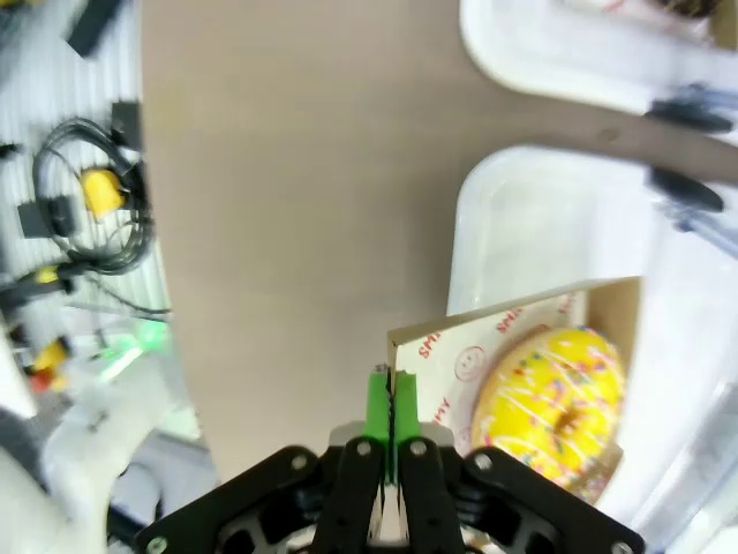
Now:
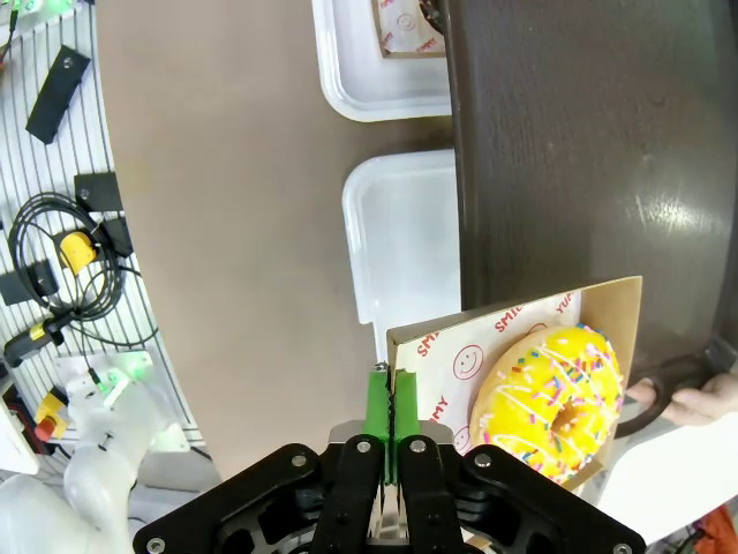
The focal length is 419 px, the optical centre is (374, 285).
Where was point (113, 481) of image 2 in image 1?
[97, 469]
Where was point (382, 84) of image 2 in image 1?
[550, 41]
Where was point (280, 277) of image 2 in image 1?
[346, 287]
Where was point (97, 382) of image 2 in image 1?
[104, 346]
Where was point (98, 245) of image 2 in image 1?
[128, 191]
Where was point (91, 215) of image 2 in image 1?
[126, 153]
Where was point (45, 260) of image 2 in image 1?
[70, 196]
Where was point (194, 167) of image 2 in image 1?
[249, 109]
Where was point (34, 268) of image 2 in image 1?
[56, 203]
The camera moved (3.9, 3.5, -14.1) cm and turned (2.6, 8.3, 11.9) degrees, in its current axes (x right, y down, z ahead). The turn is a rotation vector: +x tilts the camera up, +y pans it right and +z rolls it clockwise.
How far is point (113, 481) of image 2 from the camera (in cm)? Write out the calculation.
Same point in image 1: (97, 469)
Lens distortion: too large to triangulate
Depth by eye ≈ 50.2 cm
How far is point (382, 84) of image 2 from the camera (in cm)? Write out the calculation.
Same point in image 1: (550, 41)
Lens distortion: too large to triangulate
Depth by eye ≈ 37.9 cm
